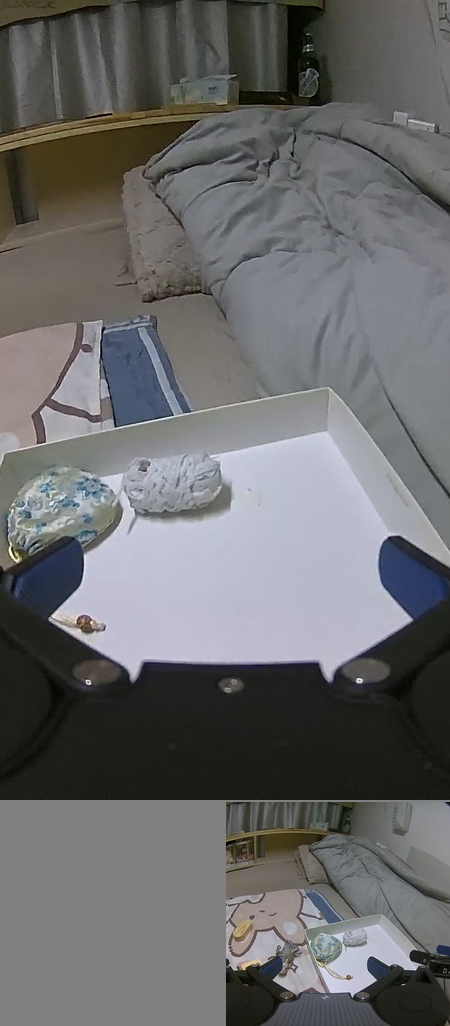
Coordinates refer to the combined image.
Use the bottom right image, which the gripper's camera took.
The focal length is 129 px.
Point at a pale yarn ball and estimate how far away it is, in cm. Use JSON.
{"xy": [354, 937], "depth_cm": 37.9}
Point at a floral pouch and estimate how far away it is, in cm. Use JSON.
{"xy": [326, 945], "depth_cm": 35.5}
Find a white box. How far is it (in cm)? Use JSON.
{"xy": [389, 923], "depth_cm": 44.6}
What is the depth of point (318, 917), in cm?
47.7
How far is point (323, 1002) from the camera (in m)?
0.056
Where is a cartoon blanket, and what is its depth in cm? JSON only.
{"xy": [259, 912], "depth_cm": 46.8}
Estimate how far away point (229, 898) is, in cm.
51.6
